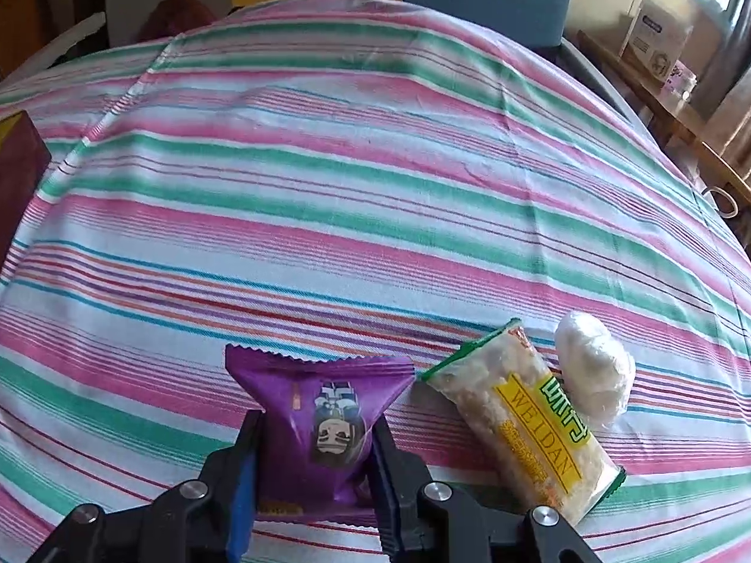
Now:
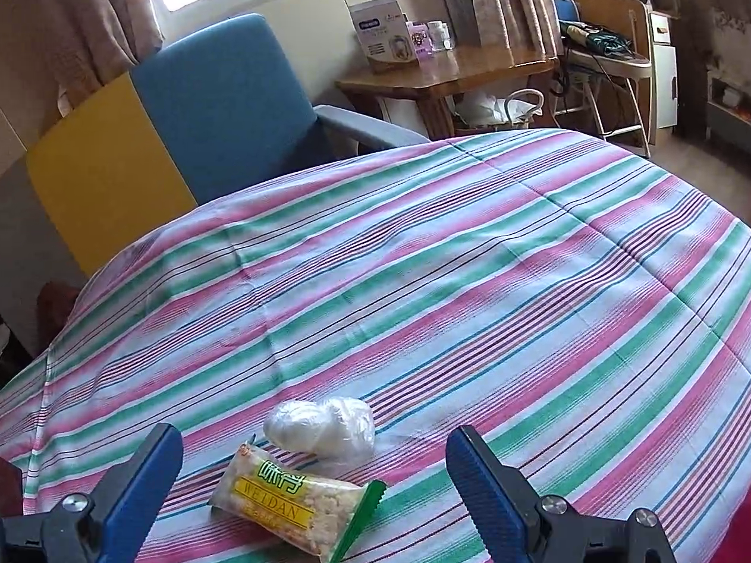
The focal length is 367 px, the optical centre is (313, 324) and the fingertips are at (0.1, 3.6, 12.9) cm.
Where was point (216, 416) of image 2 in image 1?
[449, 251]
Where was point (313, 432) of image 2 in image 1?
[615, 379]
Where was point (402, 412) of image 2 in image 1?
[635, 402]
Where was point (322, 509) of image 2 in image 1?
[587, 477]
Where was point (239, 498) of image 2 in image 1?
[499, 405]
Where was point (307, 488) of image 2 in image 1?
[586, 443]
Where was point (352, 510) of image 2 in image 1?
[599, 491]
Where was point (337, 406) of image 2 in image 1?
[631, 363]
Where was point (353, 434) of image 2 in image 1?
[621, 401]
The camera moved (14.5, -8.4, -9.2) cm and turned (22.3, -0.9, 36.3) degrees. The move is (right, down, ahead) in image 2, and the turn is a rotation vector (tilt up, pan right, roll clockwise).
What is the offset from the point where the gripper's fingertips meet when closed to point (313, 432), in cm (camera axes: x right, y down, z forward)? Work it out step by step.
Match in image 1: (615, 379)
Lens distortion: too large to triangulate
Depth by eye ~ 21.4 cm
Right of the camera ~ 0.0 cm
Down from the camera ~ 6.5 cm
From the fingertips = (right, down, depth) - fingertips = (0.0, 6.5, 21.4) - (0.1, 3.6, 12.9) = (-0.1, 2.9, 8.5) cm
Would closing now pinch that exact spot? no
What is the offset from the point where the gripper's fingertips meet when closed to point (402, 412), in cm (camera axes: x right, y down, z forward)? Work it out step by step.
Match in image 1: (635, 402)
Lens distortion: too large to triangulate
Depth by eye ~ 23.6 cm
Right of the camera ~ 6.0 cm
Down from the camera ~ 5.9 cm
From the fingertips = (right, down, depth) - fingertips = (6.0, 5.9, 23.6) - (0.1, 3.6, 12.9) = (5.9, 2.3, 10.7) cm
Would closing now pinch that exact spot? no
